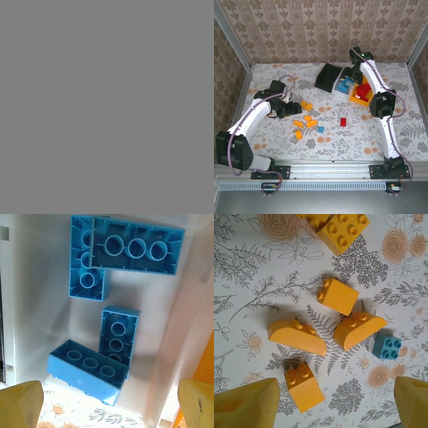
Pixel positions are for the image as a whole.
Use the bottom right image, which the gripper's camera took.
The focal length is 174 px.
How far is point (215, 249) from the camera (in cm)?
15.7
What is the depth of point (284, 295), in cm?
19.1
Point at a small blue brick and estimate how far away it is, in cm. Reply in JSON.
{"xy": [387, 347], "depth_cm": 24.4}
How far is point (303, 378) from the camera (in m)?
0.195
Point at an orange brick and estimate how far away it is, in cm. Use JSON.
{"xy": [304, 387], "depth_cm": 19.3}
